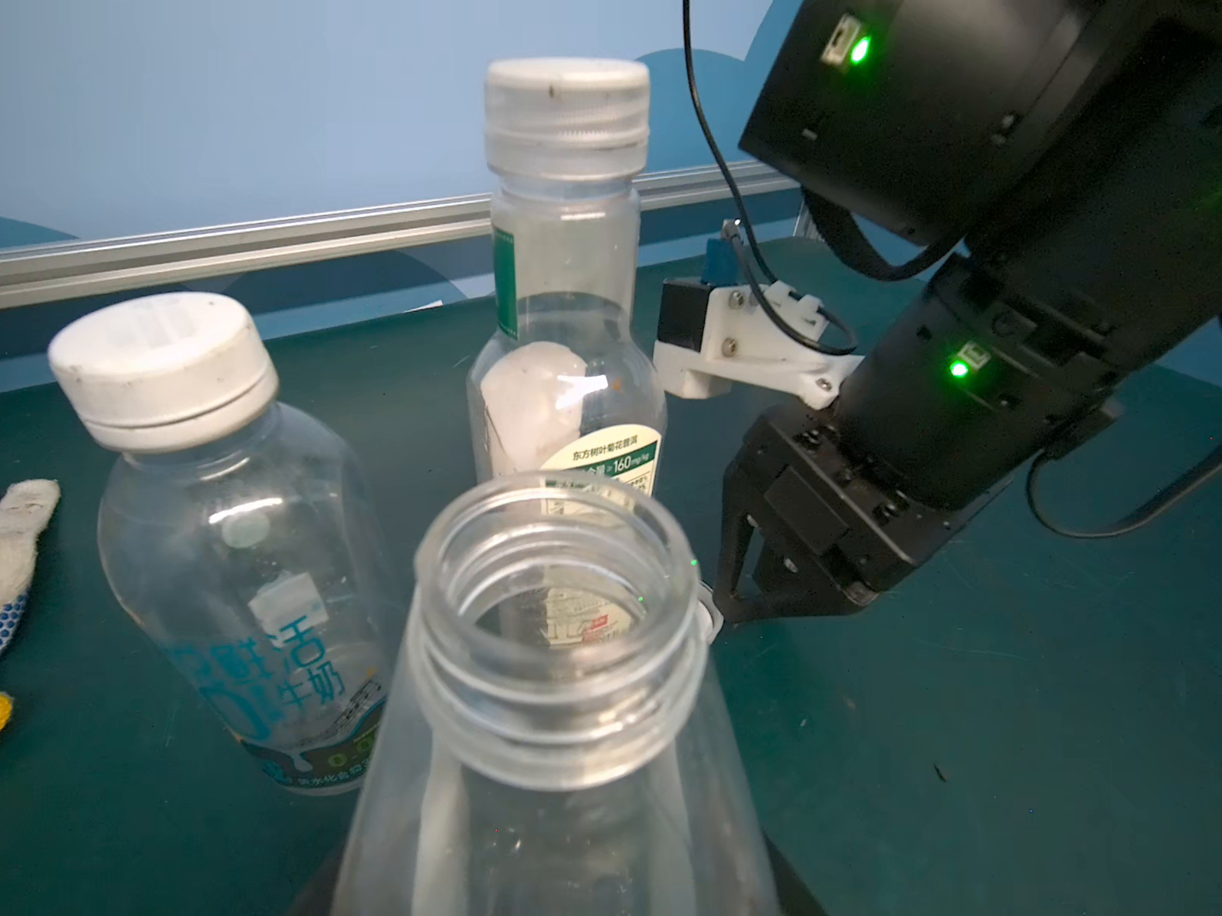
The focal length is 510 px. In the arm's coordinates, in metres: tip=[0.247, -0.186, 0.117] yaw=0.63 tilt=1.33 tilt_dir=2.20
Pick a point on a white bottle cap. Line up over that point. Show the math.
White bottle cap: at (161, 365)
Where the gripper would land: below the picture
Error right in the picture: about -0.081 m
Error up in the picture: about 0.054 m
Picture right, in the arm's axes = (cos(yaw), sin(yaw)) = (cos(0.63), sin(0.63)) = (0.808, 0.589)
Picture up, in the arm's axes = (-sin(yaw), cos(yaw)) = (-0.589, 0.808)
Move = error right * picture right + error up * picture up = -0.081 * (0.808, 0.589) + 0.054 * (-0.589, 0.808) = (-0.097, -0.004) m
New position = tip + move = (0.247, -0.186) + (-0.097, -0.004) = (0.150, -0.190) m
Distance to move = sqrt((-0.097)^2 + (-0.004)^2) = 0.097 m
Lined up before moving (within 0.02 m)? 0.097 >= 0.02, so no
